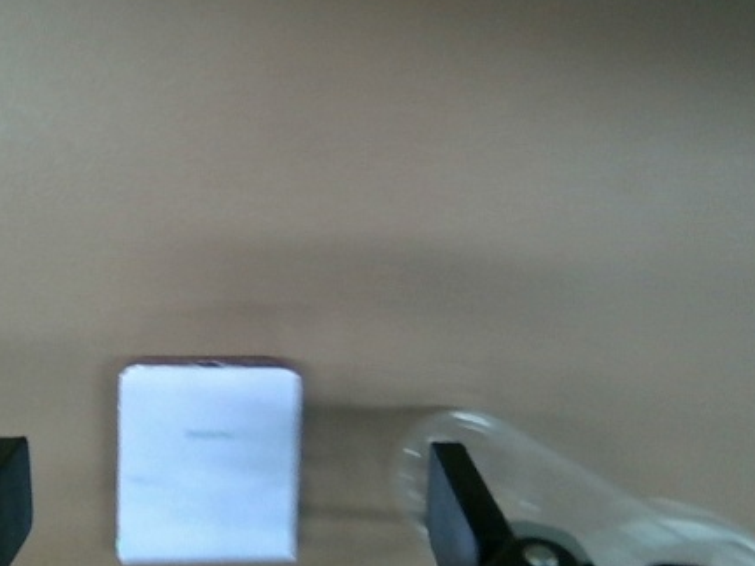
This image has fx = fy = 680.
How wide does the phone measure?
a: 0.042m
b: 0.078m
b

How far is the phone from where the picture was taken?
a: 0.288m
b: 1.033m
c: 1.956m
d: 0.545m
a

